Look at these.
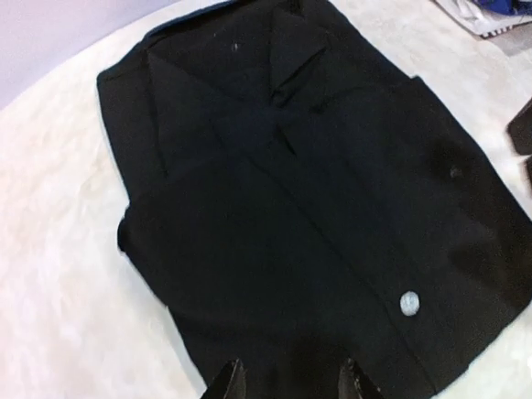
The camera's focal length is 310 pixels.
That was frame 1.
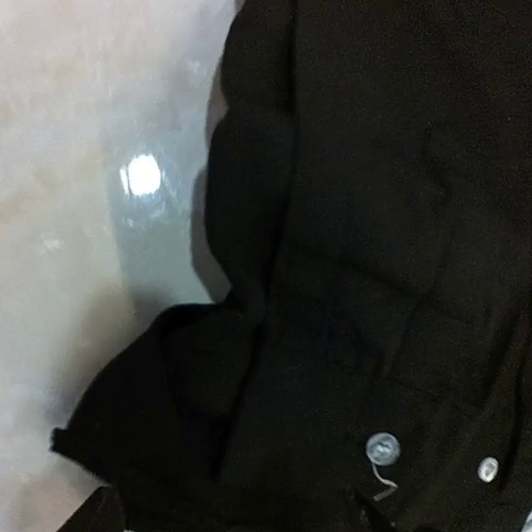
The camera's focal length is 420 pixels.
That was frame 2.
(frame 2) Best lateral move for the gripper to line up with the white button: right.
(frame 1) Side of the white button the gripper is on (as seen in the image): left
